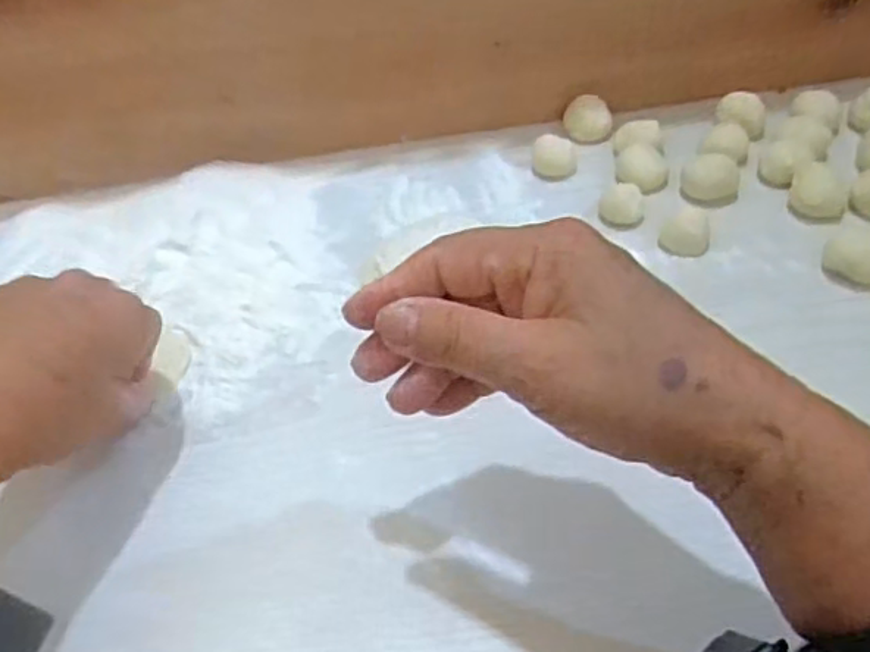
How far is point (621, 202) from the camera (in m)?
0.47
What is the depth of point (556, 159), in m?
0.51
